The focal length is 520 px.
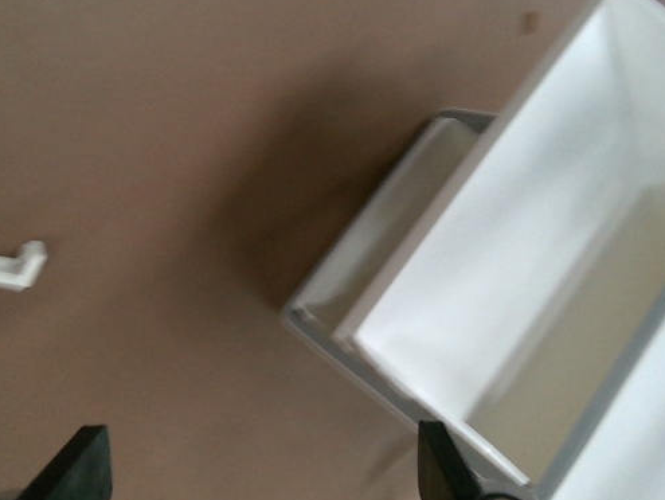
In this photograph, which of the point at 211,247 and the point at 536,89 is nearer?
the point at 536,89

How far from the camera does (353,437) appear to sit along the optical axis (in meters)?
0.666

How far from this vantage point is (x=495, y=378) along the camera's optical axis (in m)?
0.436

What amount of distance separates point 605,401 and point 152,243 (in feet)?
1.102

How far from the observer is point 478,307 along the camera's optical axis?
1.279ft

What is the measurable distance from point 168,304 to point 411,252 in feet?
0.745

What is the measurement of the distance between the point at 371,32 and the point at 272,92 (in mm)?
117

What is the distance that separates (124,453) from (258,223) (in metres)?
0.238

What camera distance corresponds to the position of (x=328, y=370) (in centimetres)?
59.3

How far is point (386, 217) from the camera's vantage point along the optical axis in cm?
52.8

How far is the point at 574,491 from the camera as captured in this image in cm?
33.9

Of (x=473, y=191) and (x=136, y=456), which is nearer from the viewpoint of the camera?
(x=473, y=191)

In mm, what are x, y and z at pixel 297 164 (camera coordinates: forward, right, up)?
(471, -32, 78)

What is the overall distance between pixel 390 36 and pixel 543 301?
0.903 ft

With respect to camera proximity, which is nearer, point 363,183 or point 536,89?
point 536,89

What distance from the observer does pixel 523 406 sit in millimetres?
430

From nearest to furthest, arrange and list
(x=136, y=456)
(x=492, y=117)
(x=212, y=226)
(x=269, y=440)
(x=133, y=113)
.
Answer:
(x=133, y=113)
(x=212, y=226)
(x=136, y=456)
(x=492, y=117)
(x=269, y=440)

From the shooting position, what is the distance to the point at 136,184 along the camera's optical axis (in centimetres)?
38.4

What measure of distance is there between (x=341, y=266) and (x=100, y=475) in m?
0.387

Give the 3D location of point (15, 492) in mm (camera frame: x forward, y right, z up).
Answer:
(403, -254, -194)

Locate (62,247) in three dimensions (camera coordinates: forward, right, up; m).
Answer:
(0.365, -0.196, 0.001)

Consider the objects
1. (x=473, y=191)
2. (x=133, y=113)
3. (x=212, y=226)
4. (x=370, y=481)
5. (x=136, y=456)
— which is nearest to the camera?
(x=473, y=191)

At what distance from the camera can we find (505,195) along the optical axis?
358mm
